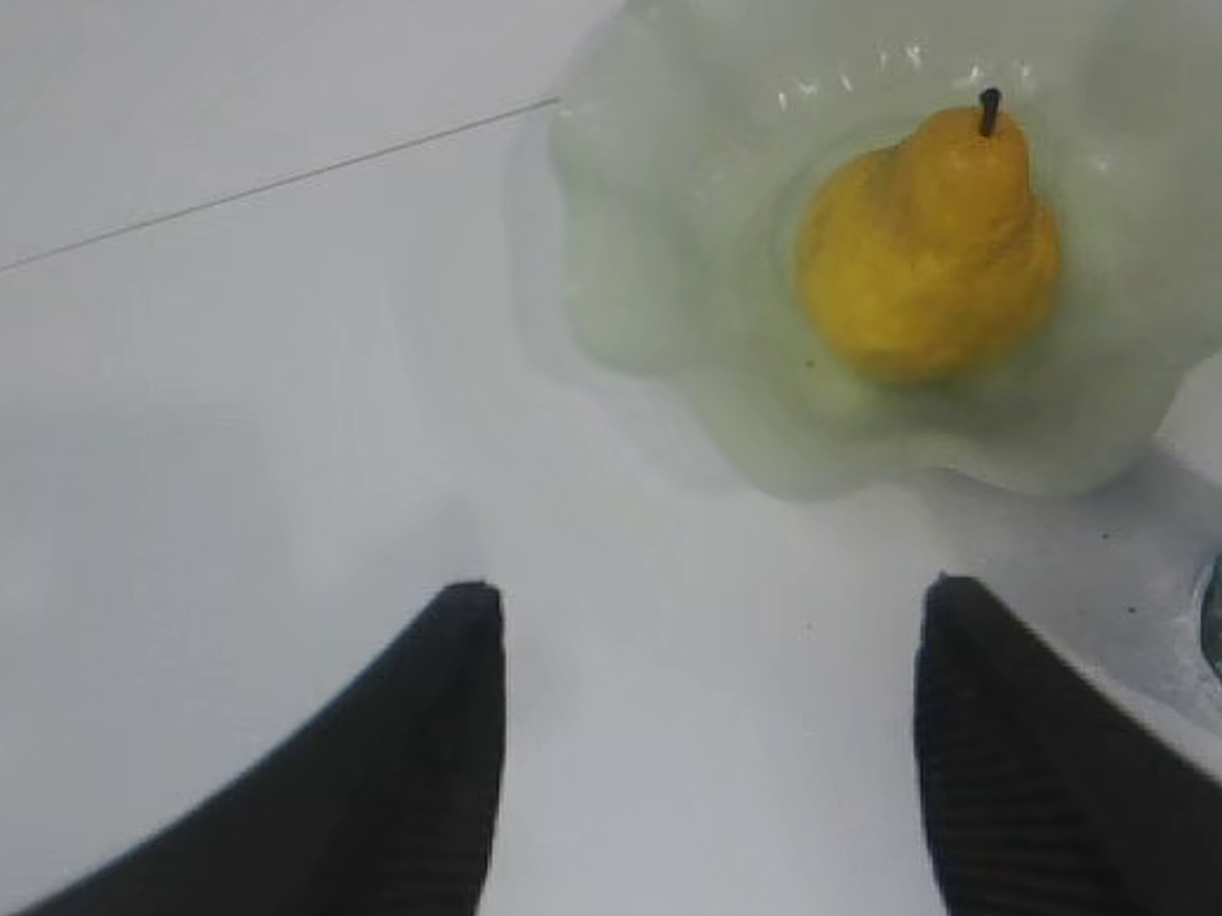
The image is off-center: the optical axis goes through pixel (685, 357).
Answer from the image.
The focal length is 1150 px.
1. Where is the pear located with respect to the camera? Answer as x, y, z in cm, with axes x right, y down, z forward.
[6.5, -2.7, 30.6]
